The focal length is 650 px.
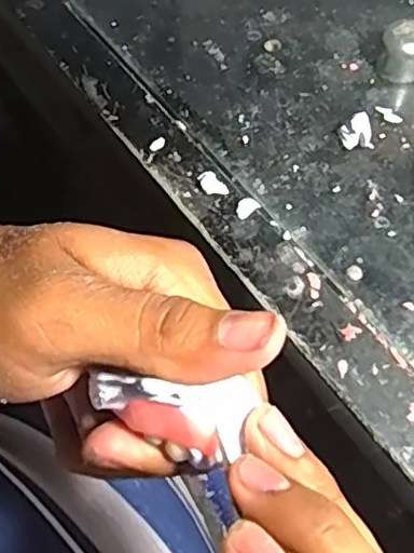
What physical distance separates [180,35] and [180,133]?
8.0 centimetres

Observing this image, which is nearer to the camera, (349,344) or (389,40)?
(349,344)

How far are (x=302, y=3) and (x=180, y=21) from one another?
0.275ft

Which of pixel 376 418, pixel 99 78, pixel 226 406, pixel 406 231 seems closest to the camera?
pixel 226 406

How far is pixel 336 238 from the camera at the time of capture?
0.341 m

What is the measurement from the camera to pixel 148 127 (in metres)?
0.377

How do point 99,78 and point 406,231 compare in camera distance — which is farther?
point 99,78

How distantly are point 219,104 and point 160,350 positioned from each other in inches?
9.37

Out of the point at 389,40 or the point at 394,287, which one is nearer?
the point at 394,287

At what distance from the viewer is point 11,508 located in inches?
11.50

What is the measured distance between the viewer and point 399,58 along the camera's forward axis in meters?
0.367

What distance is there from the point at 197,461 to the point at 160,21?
0.316 metres

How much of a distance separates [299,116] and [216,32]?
0.087m

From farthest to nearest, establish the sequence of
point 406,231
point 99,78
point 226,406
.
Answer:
point 99,78 > point 406,231 > point 226,406

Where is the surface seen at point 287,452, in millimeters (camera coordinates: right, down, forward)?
(21, 44, 183)

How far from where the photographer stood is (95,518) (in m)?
0.296

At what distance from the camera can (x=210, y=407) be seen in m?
0.187

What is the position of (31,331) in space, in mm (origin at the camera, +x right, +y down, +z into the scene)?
(-47, 13, 179)

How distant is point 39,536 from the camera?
0.287 metres

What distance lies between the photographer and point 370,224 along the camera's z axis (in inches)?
13.53

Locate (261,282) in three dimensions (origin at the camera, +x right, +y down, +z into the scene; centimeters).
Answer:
(2.8, 0.1, 33.5)

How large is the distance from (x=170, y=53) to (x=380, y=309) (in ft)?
0.677

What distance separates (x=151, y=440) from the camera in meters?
0.194
